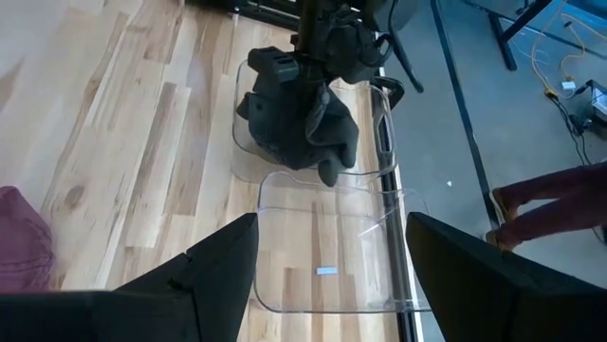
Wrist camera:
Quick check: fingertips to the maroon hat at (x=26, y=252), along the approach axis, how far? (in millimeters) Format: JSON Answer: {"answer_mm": 197}
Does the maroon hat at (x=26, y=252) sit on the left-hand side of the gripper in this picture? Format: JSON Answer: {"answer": true}
